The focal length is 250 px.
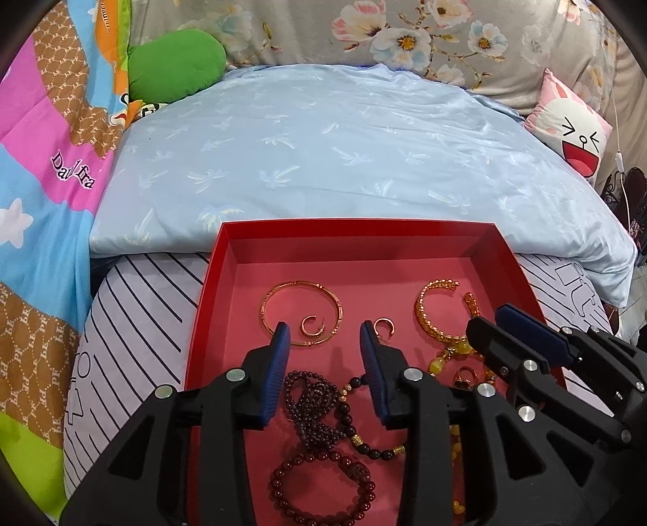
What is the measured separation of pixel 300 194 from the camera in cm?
22.1

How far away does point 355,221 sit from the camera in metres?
0.18

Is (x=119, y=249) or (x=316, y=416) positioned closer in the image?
(x=316, y=416)

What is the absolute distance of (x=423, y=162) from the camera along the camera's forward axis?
277mm

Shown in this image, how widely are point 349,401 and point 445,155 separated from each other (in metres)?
0.32

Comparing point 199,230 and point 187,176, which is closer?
point 199,230

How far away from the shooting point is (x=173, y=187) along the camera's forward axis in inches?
8.64

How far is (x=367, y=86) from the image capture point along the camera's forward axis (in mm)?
535

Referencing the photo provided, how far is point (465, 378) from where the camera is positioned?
150 millimetres

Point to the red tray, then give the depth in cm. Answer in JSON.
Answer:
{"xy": [218, 283], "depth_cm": 16.4}

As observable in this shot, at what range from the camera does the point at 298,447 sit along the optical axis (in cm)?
12.3

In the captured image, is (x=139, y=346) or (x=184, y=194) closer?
(x=139, y=346)

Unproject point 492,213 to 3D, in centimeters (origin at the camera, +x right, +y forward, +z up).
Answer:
(18.4, 22.2, 5.4)

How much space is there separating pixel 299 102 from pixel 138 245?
1.254 ft

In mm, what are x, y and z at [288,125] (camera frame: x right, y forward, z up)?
(-51, 322, 200)

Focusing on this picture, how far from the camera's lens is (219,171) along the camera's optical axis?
0.24 m

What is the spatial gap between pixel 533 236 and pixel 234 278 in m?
0.32

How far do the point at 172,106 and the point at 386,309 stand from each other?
0.68m
